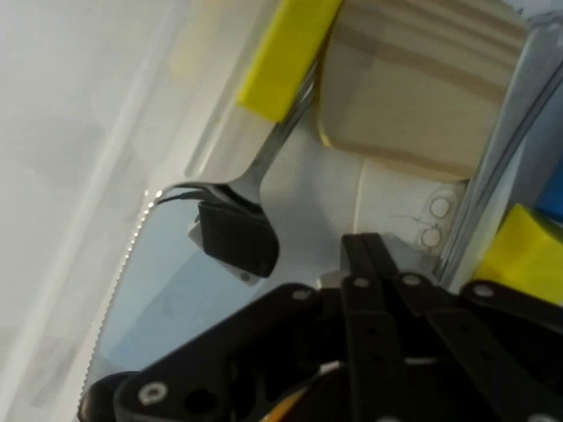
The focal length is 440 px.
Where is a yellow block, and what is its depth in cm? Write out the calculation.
Location: (292, 56)
Edge pixels: (263, 36), (313, 60)
Size in pixels = sqrt((313 - 263)^2 + (60 - 36)^2) = 55 px
True size ≈ 1.7 cm
Distance = focal length * true size / size in pixels = 440 * 1.7 / 55 = 13.6 cm
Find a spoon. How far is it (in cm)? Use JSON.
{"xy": [264, 158], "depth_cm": 16.6}
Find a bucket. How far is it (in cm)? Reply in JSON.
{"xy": [520, 112], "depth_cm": 16.6}
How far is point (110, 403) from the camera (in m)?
0.083
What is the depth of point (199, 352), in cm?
9.7
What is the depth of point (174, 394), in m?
0.086
